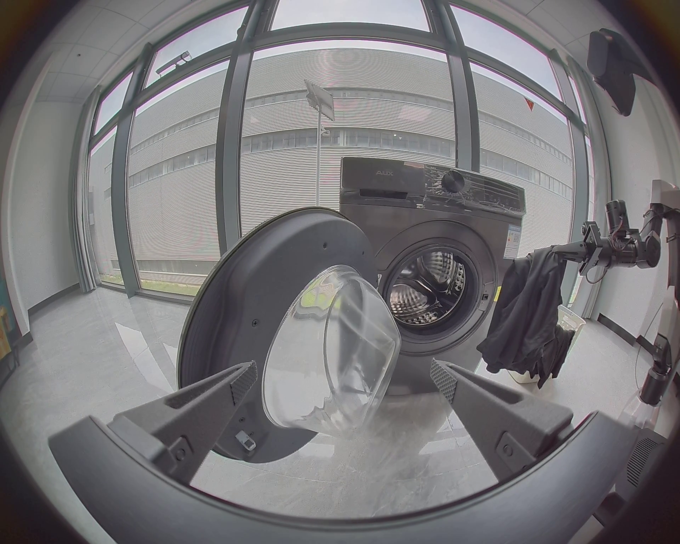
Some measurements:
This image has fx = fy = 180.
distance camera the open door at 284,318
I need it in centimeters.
about 19.8 cm
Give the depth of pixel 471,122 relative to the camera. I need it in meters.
about 0.733 m
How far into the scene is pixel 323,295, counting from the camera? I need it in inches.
about 9.9 in
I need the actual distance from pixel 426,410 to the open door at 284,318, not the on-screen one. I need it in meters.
about 0.746 m
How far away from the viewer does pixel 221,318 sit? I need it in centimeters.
about 13.9 cm
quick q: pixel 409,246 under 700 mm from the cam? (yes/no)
yes
